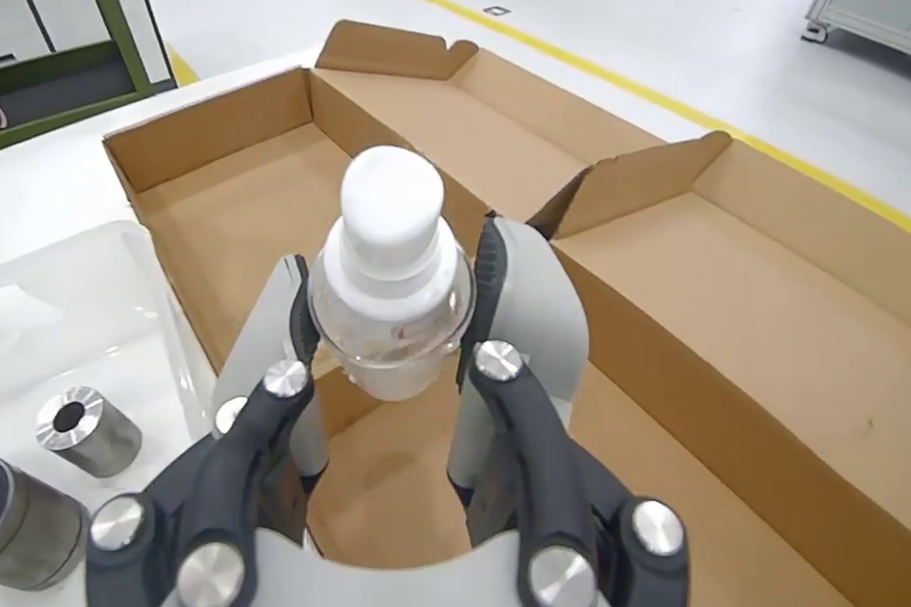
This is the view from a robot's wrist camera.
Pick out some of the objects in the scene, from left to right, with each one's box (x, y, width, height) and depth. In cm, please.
- metal cylindrical bearing: [36, 386, 106, 92]; 26.7 cm
- small faceted metal part: [90, 495, 54, 56]; 6.6 cm
- small faceted metal part: [263, 360, 45, 39]; 8.8 cm
- small faceted metal part: [475, 340, 48, 41]; 9.0 cm
- small faceted metal part: [632, 500, 52, 57]; 6.7 cm

